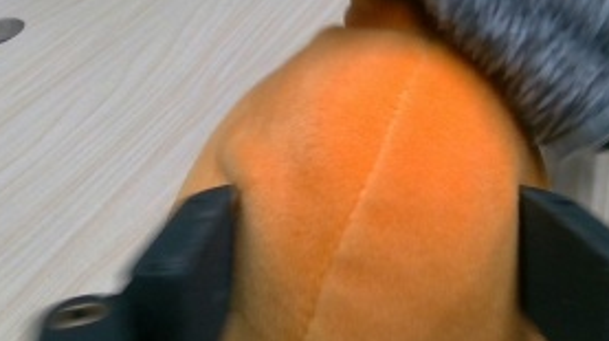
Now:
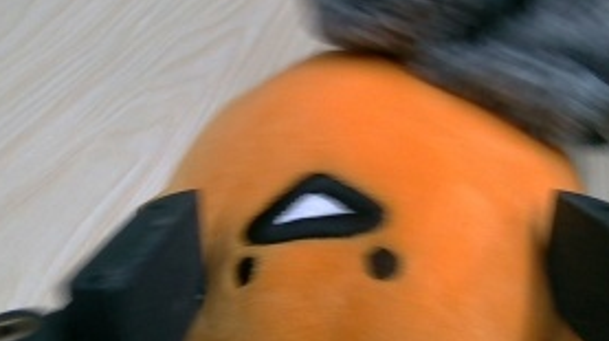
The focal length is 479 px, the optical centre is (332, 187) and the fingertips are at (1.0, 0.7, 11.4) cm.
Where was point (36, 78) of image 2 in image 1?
[138, 129]
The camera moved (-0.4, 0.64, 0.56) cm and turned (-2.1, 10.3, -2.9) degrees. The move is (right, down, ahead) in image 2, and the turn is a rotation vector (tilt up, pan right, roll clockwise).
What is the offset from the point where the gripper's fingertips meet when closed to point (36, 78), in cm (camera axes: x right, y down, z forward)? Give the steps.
Match in image 1: (138, 129)
Lens distortion: small, but the parallax is too slight for a reliable depth
Depth by eye ≈ 25.7 cm
Right of the camera = (x − centre x) × depth / focal length = (36 − 332) × 25.7 / 479 = -15.9 cm
Down from the camera = (y − centre y) × depth / focal length = (78 − 187) × 25.7 / 479 = -5.8 cm
From the fingertips = (right, down, depth) − fingertips = (-15.9, -5.8, 25.7) − (1.0, 0.7, 11.4) = (-16.9, -6.5, 14.3) cm
Between the fingers? no
